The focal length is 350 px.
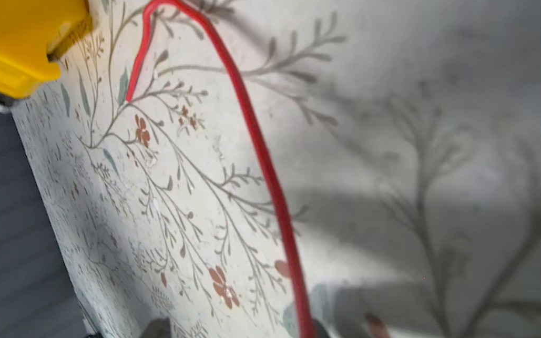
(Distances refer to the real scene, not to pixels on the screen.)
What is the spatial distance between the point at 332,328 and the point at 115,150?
0.529ft

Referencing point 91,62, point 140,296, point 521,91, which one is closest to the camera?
point 521,91

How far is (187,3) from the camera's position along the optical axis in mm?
101

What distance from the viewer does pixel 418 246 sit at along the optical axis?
0.239 ft

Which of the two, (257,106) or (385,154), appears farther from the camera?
(257,106)

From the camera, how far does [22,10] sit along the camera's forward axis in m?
0.141

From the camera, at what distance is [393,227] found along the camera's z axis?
76 millimetres

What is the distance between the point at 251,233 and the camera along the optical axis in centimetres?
11.8

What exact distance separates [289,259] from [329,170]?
0.96 inches

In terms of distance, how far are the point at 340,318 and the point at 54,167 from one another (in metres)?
0.450

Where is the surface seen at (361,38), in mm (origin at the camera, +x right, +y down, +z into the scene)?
(16, -23, 65)

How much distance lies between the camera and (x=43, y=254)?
2.521 feet

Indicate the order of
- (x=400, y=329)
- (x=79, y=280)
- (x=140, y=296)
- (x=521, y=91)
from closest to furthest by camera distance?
1. (x=521, y=91)
2. (x=400, y=329)
3. (x=140, y=296)
4. (x=79, y=280)

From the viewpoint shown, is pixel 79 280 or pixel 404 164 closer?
pixel 404 164

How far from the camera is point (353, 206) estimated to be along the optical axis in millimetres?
82

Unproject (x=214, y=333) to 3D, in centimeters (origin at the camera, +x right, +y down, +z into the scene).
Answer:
(-2.8, 7.4, 17.7)

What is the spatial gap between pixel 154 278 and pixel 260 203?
0.154 m

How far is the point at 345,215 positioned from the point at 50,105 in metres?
0.345

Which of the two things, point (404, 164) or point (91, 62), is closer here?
point (404, 164)

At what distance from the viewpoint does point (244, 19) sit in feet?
0.282

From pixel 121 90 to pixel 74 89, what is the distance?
0.098m

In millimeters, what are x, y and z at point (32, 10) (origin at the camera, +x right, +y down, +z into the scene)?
(-107, -67, 144)

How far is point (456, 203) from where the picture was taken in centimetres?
6.4
